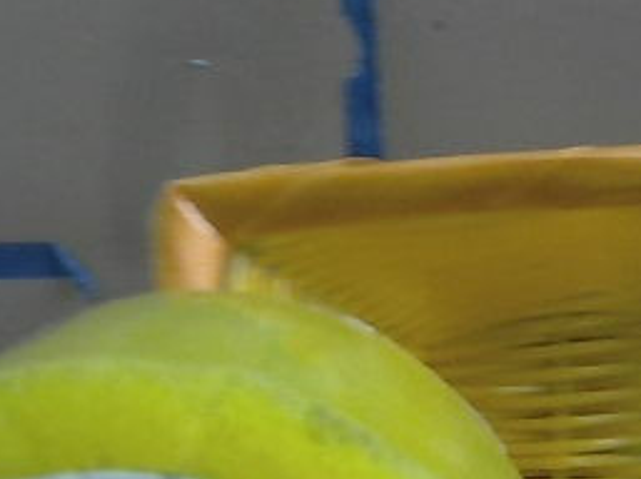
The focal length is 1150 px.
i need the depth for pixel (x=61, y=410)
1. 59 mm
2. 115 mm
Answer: 2
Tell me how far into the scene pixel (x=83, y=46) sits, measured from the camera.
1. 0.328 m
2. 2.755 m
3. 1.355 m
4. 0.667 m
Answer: 1
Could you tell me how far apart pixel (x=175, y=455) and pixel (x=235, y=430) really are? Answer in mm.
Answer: 6 mm.
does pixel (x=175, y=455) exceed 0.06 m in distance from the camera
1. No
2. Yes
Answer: 2
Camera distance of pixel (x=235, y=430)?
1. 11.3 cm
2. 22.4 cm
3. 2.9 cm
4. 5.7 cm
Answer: 1
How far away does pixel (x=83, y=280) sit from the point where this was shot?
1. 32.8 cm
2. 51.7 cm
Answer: 1
